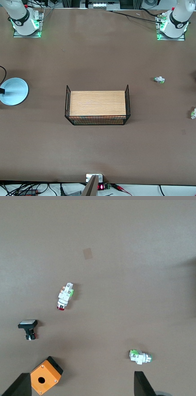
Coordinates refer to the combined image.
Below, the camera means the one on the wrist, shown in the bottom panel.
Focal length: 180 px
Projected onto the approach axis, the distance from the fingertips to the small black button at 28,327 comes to 0.358 m.
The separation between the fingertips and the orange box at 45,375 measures 0.398 m.
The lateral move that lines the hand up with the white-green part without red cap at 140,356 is 0.144 m right.
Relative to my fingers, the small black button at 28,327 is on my left.
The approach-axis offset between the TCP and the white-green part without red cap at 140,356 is 0.339 m.
